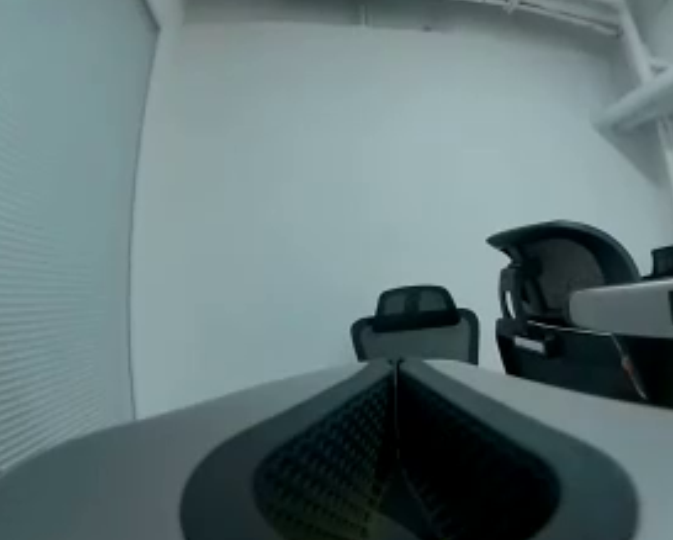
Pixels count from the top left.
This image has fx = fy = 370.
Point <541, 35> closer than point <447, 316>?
No.
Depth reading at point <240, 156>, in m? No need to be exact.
1.8m.
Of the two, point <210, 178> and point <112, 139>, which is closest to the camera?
Point <112, 139>.
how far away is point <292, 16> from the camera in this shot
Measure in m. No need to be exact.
1.9m.
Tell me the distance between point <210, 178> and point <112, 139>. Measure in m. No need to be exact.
0.5m.
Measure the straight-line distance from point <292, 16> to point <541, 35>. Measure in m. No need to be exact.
1.8m.
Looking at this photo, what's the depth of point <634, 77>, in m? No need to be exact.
1.7m.
